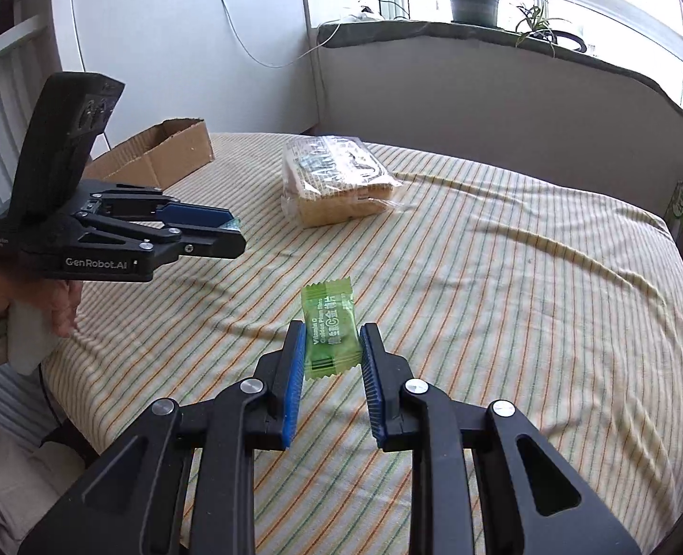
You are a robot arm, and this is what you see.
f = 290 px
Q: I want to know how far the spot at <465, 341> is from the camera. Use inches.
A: 6.0 in
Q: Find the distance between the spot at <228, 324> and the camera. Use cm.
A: 17.2 cm
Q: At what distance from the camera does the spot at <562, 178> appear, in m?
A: 0.539 m
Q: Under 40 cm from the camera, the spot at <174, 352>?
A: yep
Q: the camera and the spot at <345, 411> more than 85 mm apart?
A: yep
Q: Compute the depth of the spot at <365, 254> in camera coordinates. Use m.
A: 0.210 m
